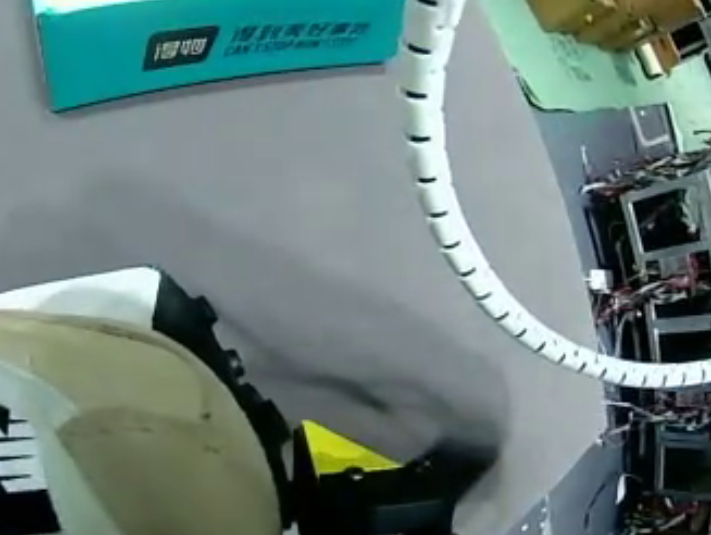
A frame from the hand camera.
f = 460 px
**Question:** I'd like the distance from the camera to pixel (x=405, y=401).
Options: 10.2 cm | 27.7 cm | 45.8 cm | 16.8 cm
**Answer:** 45.8 cm

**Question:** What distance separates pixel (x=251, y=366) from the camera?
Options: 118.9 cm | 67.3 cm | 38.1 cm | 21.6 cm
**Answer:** 38.1 cm

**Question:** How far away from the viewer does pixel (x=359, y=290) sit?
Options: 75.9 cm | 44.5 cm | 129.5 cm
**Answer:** 44.5 cm

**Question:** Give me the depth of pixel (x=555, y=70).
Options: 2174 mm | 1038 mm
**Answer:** 2174 mm

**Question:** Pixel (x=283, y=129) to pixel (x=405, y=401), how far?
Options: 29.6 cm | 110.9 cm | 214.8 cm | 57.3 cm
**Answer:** 29.6 cm

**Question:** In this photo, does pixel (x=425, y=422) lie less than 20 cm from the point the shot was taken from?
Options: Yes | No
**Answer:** No

